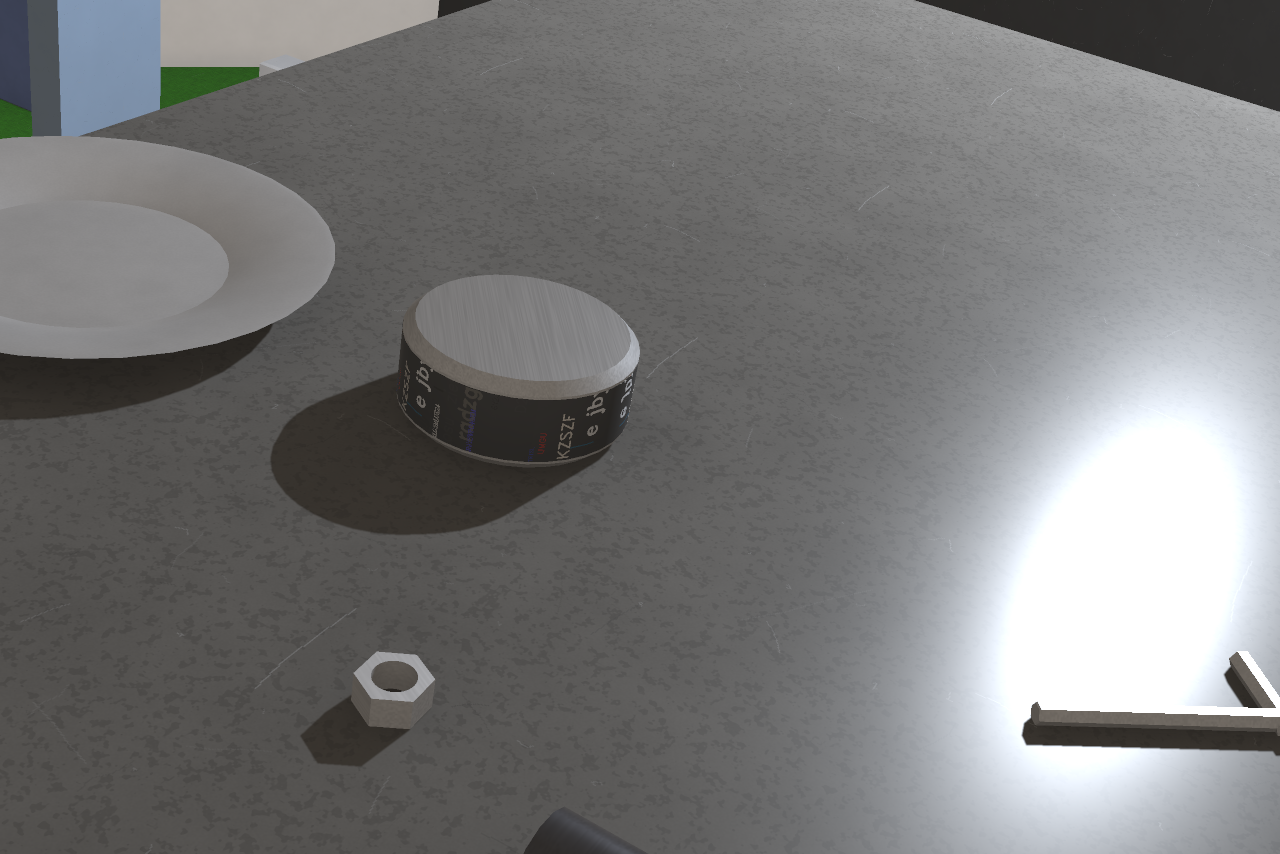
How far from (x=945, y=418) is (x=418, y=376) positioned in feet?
0.707

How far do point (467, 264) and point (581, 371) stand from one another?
151 millimetres

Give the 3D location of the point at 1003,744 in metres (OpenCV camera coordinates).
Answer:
(0.107, 0.093, 0.460)

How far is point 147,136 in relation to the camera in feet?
2.373

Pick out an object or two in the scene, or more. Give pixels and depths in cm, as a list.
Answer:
- nut (392, 677): 43.5 cm

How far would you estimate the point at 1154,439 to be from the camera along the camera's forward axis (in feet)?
2.085

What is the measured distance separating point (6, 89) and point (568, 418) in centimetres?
281.5

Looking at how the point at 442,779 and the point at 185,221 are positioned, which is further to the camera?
the point at 185,221

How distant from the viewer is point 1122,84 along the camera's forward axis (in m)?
1.056

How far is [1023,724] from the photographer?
1.539 feet

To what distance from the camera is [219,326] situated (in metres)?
0.563

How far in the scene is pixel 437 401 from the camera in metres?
0.533

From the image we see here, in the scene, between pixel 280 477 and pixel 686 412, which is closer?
pixel 280 477

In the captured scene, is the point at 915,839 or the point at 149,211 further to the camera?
the point at 149,211

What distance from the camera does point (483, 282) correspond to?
22.76 inches

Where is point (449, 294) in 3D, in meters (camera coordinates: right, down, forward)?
(-0.069, -0.048, 0.566)

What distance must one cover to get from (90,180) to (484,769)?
36.2cm

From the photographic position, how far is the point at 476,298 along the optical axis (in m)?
0.567
